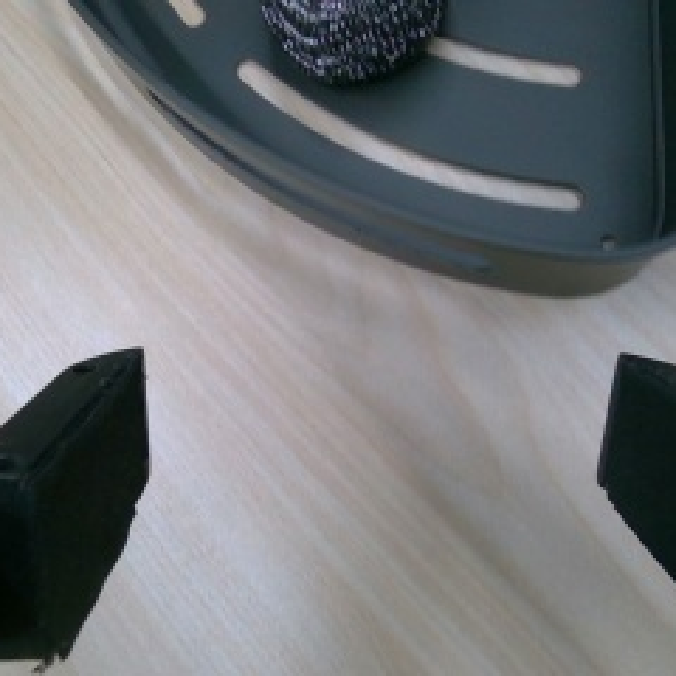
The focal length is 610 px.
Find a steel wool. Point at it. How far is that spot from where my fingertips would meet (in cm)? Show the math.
Where the fingertips would meet: at (362, 373), depth ≈ 11.2 cm
Steel wool: at (353, 29), depth ≈ 17.3 cm
Forward = object depth - fingertip depth = 17.3 - 11.2 = 6.1 cm
Right of the fingertips ≈ 0.2 cm
Down from the fingertips ≈ -9.4 cm
Distance = √(forward² + right² + down²) = √(6.1² + 0.2² + (-9.4)²) = 11.2 cm
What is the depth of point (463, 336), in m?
0.183
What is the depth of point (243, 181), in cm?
19.4
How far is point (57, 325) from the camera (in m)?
0.199
